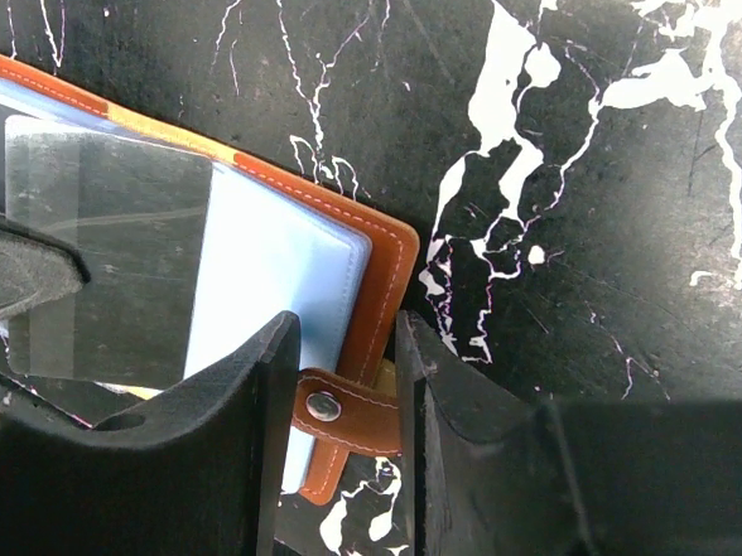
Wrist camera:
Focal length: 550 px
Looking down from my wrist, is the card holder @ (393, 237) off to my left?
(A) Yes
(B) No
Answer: B
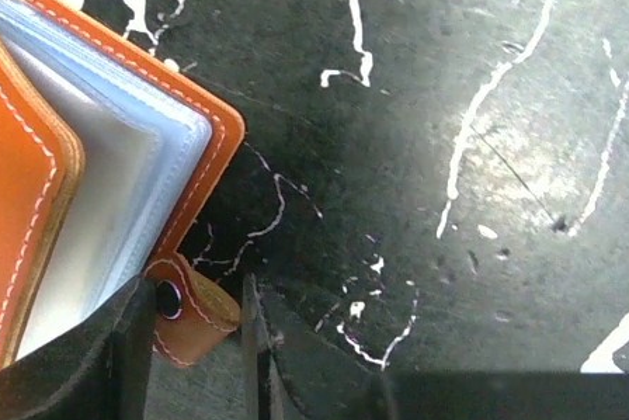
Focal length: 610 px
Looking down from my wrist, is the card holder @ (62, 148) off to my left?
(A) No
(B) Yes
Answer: B
